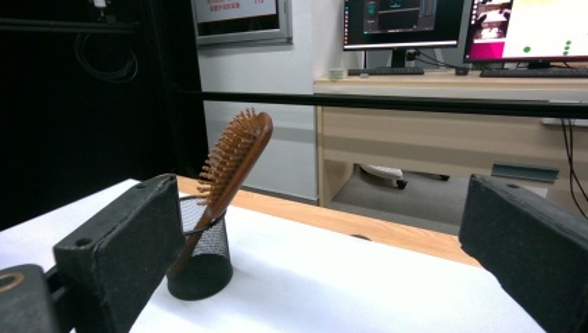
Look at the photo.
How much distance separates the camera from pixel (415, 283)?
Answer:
367 millimeters
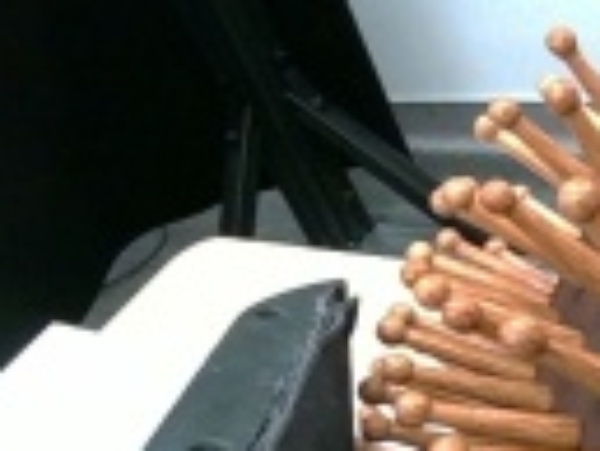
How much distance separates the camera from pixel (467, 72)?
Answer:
1691 millimeters
